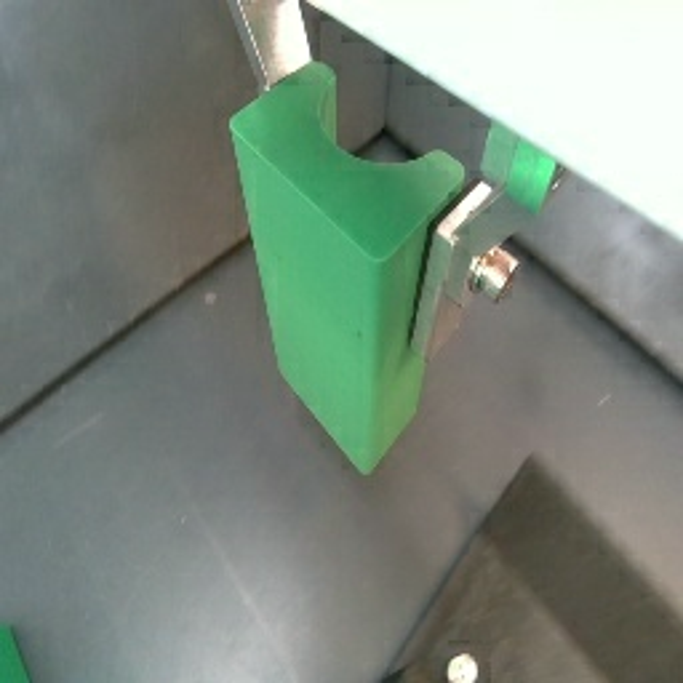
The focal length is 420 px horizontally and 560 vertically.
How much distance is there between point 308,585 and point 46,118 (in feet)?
0.772

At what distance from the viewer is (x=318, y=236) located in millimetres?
121

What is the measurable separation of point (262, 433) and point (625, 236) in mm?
246

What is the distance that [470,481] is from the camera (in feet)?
0.756

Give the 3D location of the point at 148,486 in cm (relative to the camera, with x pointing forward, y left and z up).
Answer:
(22.5, 10.0, -5.8)

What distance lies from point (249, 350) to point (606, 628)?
0.696 feet

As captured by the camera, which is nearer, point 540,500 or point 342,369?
point 342,369

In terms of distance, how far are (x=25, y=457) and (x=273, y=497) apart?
0.139m

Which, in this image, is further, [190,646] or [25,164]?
[25,164]

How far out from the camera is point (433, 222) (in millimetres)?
116

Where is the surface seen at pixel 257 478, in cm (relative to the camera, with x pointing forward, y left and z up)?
(22.8, 4.2, -5.5)

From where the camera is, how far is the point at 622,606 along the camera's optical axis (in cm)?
18.0

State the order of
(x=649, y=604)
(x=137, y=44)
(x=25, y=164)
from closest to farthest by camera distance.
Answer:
(x=649, y=604) → (x=25, y=164) → (x=137, y=44)

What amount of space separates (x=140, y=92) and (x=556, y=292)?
28.9 centimetres

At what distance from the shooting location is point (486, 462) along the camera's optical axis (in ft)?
0.772

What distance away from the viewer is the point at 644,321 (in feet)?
0.851

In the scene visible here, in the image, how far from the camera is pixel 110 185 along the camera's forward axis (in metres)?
0.247

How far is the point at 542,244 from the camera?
0.288 meters

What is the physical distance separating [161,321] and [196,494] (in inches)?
3.69

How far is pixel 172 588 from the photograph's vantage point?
0.204 metres

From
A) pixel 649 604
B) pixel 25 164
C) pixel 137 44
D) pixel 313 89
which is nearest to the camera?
pixel 313 89

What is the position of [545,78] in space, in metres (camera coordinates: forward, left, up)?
(0.063, -0.032, 0.030)

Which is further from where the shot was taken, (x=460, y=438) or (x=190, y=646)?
(x=460, y=438)
